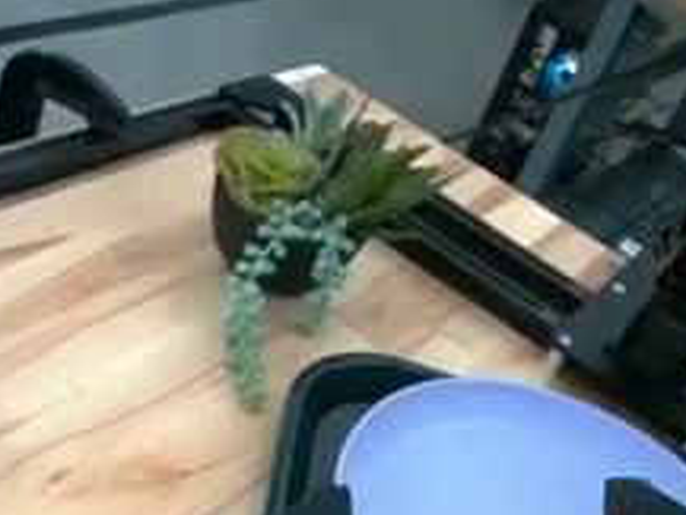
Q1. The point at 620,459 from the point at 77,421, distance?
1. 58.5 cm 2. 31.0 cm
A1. 2

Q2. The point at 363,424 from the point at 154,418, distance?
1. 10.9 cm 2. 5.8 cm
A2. 1

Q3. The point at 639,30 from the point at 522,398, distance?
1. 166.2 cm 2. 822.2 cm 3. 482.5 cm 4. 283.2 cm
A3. 1

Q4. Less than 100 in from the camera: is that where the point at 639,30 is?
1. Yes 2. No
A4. 1

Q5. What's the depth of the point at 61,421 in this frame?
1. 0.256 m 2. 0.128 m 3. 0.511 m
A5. 3

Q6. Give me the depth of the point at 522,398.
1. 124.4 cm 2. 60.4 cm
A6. 2

